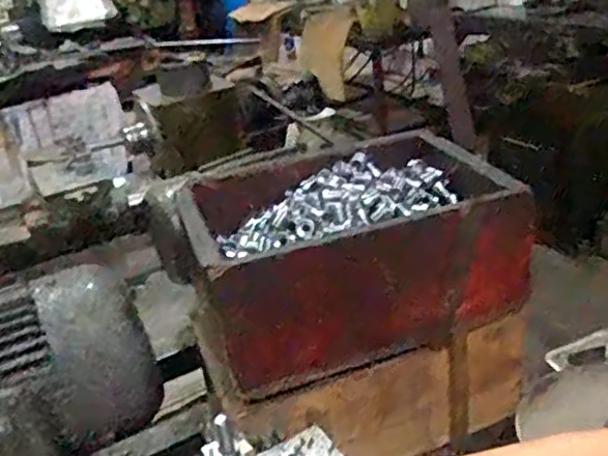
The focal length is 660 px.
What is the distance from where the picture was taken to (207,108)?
1.396 m

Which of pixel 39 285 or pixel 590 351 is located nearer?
pixel 39 285

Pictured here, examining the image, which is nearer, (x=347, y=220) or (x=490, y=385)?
(x=347, y=220)

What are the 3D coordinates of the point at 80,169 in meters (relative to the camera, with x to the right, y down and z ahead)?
(-0.430, -0.113, 1.294)

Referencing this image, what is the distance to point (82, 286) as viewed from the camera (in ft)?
2.313

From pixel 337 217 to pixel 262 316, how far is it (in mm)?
139

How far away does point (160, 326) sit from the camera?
3.872ft

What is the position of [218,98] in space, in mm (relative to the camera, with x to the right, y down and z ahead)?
(-180, -270, 1398)

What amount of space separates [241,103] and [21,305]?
82.7 centimetres

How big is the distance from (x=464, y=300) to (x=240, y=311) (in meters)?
0.243

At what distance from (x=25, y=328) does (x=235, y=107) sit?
0.838 metres

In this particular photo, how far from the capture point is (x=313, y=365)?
0.704 meters

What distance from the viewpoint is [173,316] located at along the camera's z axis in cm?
118.4

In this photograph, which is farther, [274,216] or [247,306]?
[274,216]

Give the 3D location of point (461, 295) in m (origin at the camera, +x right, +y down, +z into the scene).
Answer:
(0.171, 0.074, 0.714)

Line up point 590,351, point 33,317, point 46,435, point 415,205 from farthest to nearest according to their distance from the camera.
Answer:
1. point 590,351
2. point 415,205
3. point 33,317
4. point 46,435

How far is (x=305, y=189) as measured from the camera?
822 millimetres

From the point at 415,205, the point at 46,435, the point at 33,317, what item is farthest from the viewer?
the point at 415,205

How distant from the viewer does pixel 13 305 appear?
67.3cm

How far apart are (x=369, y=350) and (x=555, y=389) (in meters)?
0.194

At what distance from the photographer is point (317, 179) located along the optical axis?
2.709ft

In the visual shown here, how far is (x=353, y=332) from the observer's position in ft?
2.316

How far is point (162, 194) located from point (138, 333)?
0.372 metres
